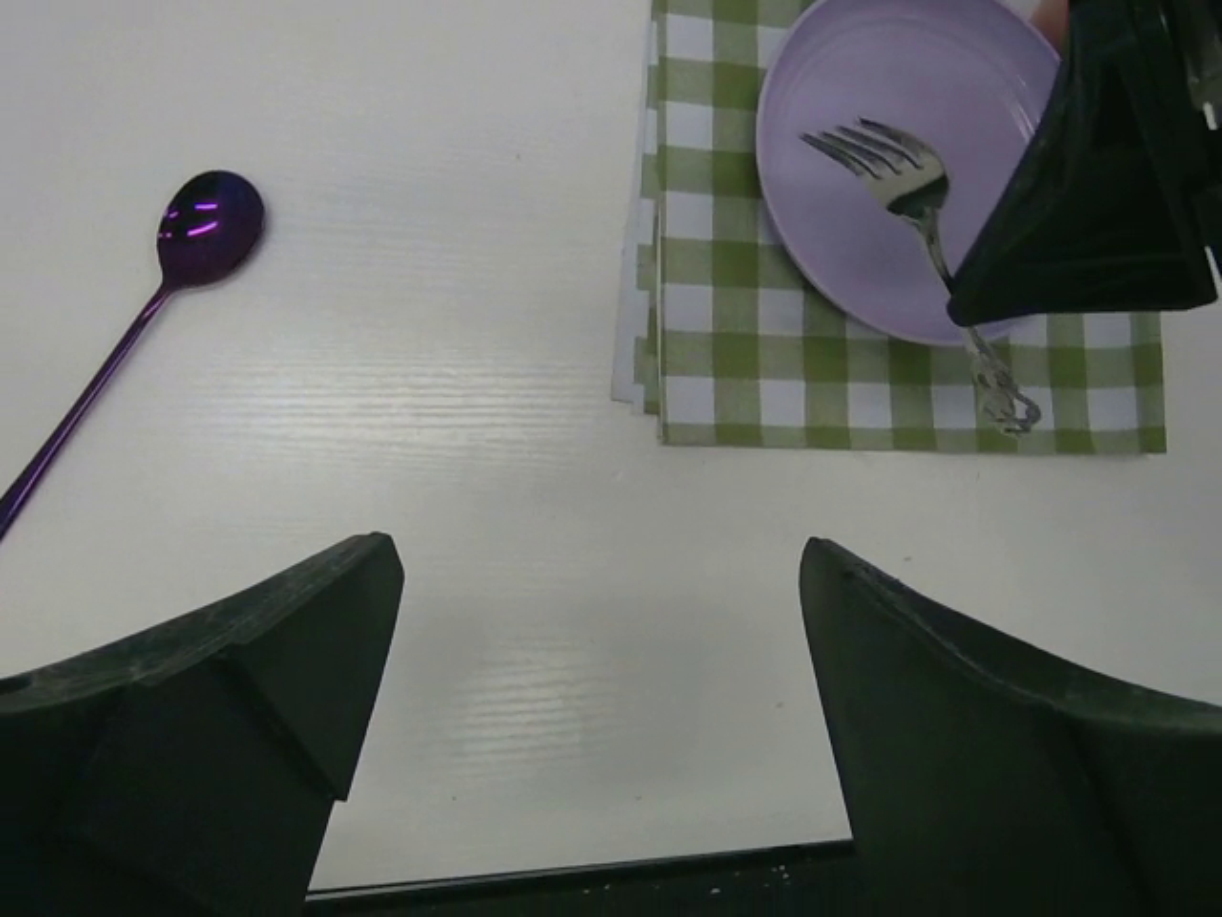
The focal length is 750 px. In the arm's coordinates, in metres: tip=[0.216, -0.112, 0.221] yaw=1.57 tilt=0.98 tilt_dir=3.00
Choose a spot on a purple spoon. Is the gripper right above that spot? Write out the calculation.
Purple spoon: pixel (210, 230)
Spot straight below the gripper: (521, 532)
Error right in the picture ~ -0.137 m
Error up in the picture ~ 0.129 m
Picture right, in the arm's axes = (cos(yaw), sin(yaw)) = (cos(1.57), sin(1.57)) = (0.001, 1.000)
Picture up, in the arm's axes = (-sin(yaw), cos(yaw)) = (-1.000, 0.001)
Move = error right * picture right + error up * picture up = -0.137 * (0.001, 1.000) + 0.129 * (-1.000, 0.001) = (-0.129, -0.137) m
Target = tip + move = (0.216, -0.112) + (-0.129, -0.137) = (0.087, -0.249) m
Distance to move = sqrt((-0.129)**2 + (-0.137)**2) = 0.188 m
Lined up (within 0.02 m)? 0.188 >= 0.02, so no
